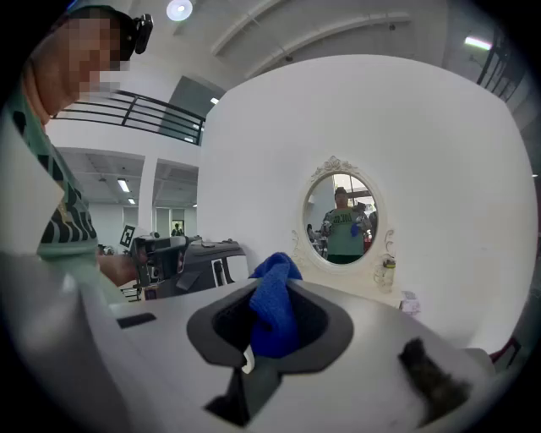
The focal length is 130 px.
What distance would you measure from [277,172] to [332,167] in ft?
1.507

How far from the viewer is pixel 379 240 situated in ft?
1.832

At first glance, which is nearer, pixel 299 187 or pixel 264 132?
pixel 299 187

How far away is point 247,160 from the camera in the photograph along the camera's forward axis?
50.54 inches

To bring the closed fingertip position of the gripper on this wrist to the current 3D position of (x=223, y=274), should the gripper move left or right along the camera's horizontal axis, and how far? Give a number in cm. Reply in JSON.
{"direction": "left", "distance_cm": 31.5}

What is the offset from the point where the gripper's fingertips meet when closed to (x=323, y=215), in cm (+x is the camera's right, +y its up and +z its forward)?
(33.0, 5.9, 68.2)

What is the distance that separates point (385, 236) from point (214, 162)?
215.4 centimetres

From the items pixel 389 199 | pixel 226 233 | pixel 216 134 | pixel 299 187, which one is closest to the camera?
pixel 389 199

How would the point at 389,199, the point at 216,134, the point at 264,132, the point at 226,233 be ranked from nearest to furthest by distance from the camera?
the point at 389,199 → the point at 264,132 → the point at 226,233 → the point at 216,134

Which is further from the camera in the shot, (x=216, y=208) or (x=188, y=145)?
(x=188, y=145)

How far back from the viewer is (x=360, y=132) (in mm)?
636

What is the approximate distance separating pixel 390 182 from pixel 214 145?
229.3cm

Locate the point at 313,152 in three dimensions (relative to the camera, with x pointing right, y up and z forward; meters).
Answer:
(0.288, 0.456, 0.840)

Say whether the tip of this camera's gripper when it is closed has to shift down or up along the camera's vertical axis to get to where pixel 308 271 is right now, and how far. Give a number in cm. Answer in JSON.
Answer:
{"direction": "down", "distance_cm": 31.5}

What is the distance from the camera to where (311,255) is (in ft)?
2.601

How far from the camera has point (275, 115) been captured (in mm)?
1069

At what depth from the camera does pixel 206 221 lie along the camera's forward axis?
5.981ft

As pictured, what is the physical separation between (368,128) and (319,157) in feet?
1.250

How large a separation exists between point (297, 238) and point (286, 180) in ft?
1.460

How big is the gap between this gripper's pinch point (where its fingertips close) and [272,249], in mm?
947

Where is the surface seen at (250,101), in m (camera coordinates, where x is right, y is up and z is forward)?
(-0.298, 1.517, 1.350)

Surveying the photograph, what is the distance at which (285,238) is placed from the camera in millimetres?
959

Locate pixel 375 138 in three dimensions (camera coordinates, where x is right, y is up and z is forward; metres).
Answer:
(0.624, 0.474, 0.580)

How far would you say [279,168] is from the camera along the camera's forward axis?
101.7cm

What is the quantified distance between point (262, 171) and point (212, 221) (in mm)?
1060

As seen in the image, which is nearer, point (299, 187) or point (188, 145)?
point (299, 187)

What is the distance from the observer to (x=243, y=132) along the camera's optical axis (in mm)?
1364
